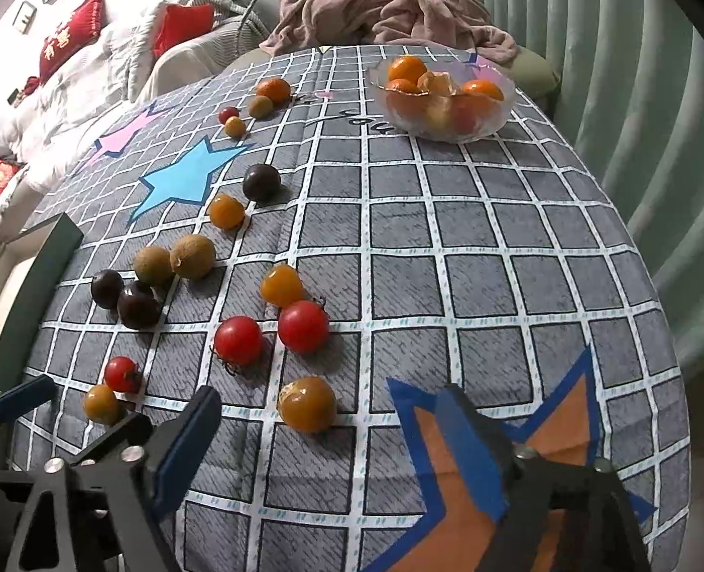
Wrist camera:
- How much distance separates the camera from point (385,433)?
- 11.2 cm.
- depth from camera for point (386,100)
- 20.2 cm.
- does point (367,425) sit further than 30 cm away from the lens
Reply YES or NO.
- NO.
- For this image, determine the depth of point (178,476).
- 6.4 cm.
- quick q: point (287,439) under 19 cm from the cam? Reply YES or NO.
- YES.
